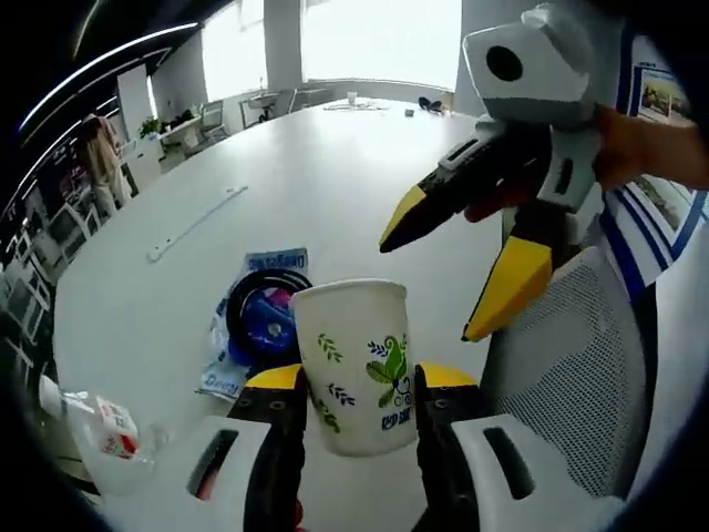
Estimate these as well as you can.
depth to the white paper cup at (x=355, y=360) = 9 centimeters
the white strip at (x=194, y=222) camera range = 41 centimeters
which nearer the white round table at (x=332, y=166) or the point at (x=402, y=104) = The white round table at (x=332, y=166)
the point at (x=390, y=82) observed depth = 179 centimeters
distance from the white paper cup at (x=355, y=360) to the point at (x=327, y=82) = 283 centimeters
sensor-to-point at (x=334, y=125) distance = 86 centimeters
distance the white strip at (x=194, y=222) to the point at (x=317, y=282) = 34 centimeters
